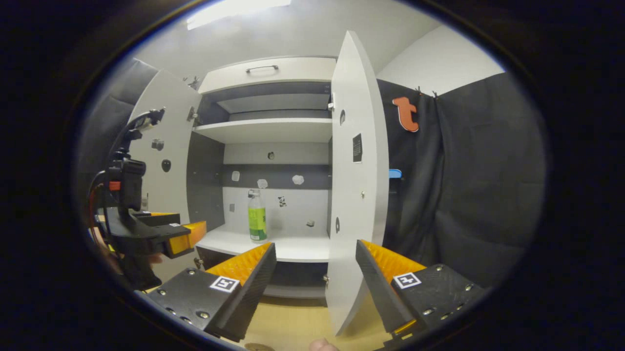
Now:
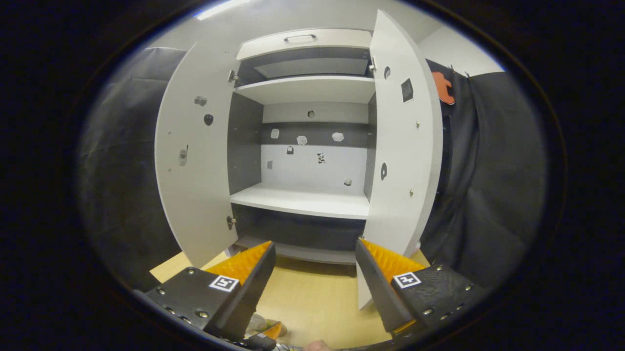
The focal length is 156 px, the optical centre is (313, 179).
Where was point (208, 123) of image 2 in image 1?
[166, 169]
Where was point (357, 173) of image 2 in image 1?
[318, 215]
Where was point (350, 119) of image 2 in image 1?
[310, 160]
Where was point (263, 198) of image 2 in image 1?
[227, 242]
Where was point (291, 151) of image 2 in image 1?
[252, 194]
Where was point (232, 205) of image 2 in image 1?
[198, 249]
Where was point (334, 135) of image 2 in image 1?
[294, 178]
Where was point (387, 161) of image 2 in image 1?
[340, 216]
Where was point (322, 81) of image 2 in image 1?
[279, 124]
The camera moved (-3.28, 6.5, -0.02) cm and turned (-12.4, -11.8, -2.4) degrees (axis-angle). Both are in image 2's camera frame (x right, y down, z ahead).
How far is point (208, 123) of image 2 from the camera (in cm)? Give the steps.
Same point in image 1: (166, 169)
Lens distortion: too large to triangulate
Estimated depth ≈ 34.6 cm
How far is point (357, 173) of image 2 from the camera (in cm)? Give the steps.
Same point in image 1: (318, 215)
Lens distortion: small
With the camera's turn undone = (318, 215) rotated by (12.4, 11.8, 2.4) degrees = (350, 182)
Disparity in y = 182 - 173 = 9 px, too small to triangulate
Estimated depth ≈ 70.4 cm
